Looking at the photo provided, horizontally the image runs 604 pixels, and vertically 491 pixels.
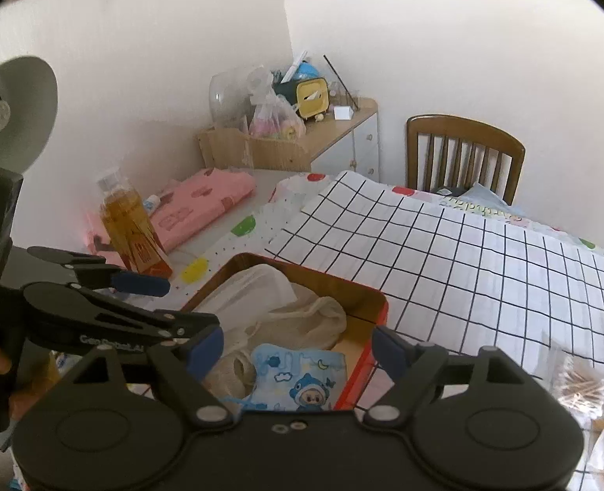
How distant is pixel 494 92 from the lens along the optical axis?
766mm

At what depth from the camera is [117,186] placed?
1.071 feet

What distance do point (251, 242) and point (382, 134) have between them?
0.887 m

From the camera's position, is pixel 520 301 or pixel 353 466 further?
pixel 520 301

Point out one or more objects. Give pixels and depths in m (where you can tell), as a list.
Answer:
- transparent bag (580, 383)
- beige crumpled cloth (302, 320): 0.287 m
- blue cartoon cloth (302, 381): 0.232 m

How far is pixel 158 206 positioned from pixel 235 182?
207 millimetres

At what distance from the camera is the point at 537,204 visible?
0.889m

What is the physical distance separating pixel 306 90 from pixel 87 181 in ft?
2.245

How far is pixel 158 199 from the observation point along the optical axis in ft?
2.059

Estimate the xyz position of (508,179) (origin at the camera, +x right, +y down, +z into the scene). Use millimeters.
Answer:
(693, -232, 790)

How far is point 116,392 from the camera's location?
54 millimetres

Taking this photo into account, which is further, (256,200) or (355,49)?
(355,49)

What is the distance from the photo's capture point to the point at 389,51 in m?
0.877

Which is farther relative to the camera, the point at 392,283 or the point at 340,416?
the point at 392,283

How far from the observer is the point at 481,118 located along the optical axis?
2.805 feet

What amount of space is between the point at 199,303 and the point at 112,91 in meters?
0.581

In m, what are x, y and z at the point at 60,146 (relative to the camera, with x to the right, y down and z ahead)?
(-0.511, -0.221, 0.437)

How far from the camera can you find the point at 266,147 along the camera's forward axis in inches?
25.83
